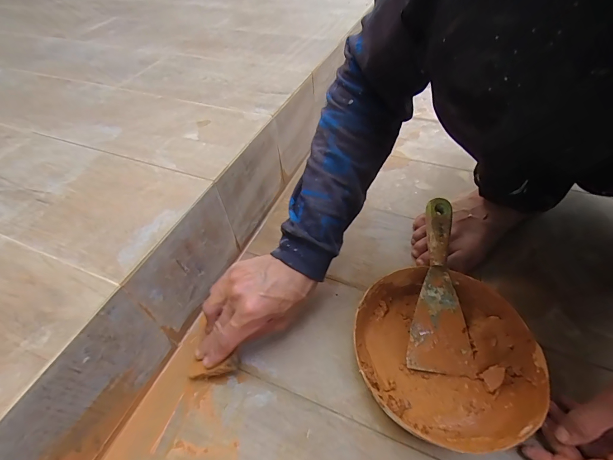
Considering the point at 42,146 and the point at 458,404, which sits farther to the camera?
the point at 42,146

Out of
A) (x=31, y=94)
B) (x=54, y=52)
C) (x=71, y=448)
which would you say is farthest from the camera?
(x=54, y=52)

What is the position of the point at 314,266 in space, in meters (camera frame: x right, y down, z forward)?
(0.009, 0.041, 0.353)

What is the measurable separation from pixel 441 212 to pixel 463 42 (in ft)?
0.94

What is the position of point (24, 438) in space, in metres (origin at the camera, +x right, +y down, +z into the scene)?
(-0.211, 0.156, 0.239)

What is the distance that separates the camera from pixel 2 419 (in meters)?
0.22

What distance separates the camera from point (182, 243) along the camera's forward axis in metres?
0.35

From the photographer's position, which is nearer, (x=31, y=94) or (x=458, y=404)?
(x=458, y=404)

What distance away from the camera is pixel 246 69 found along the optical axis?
57.0 cm

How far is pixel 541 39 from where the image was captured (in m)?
0.12

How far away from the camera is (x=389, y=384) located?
34.0 centimetres

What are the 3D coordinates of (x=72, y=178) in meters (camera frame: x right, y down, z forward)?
(-0.287, -0.063, 0.391)

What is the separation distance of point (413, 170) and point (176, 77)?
0.46m

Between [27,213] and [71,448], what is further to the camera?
[27,213]

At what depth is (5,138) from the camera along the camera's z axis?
46.0 cm

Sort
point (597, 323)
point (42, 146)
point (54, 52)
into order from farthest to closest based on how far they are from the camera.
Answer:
point (54, 52) → point (42, 146) → point (597, 323)

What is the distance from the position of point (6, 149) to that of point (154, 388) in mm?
384

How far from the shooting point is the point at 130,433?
32.8 cm

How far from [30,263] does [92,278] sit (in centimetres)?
7.3

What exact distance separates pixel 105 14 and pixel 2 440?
97.7 cm

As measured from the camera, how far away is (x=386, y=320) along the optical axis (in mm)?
389

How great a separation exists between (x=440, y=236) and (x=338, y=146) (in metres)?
0.17

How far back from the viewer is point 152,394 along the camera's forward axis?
0.35 m
